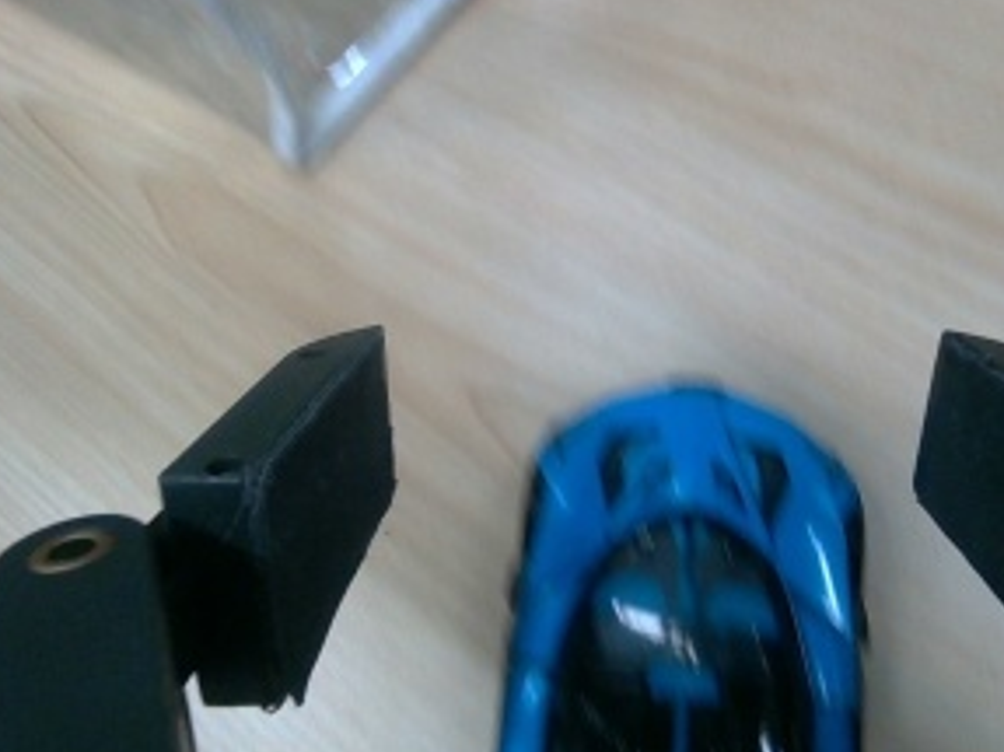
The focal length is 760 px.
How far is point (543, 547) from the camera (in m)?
0.147
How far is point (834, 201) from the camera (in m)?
0.207
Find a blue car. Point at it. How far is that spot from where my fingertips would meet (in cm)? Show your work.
Where the fingertips would meet: pixel (639, 386), depth ≈ 11.2 cm
Blue car: pixel (687, 582), depth ≈ 14.3 cm
Forward = object depth - fingertip depth = 14.3 - 11.2 = 3.1 cm
Right of the fingertips ≈ 1.1 cm
Down from the fingertips ≈ 3.9 cm
Straight-line distance = √(forward² + right² + down²) = √(3.1² + 1.1² + 3.9²) = 5.1 cm
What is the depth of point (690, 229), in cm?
20.6
